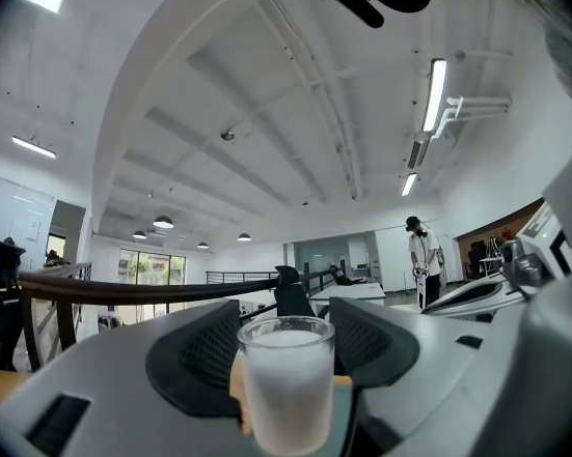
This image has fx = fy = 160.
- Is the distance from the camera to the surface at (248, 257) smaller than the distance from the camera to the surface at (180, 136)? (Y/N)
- N
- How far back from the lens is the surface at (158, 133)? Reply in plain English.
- I'd estimate 2.43 meters.
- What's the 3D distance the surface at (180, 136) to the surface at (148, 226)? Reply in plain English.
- About 5.19 meters.
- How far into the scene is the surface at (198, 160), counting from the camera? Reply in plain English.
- Around 3.50 meters.
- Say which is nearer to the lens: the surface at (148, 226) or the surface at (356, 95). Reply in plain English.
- That's the surface at (356, 95).
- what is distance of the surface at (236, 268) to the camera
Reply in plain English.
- Maybe 7.05 meters.
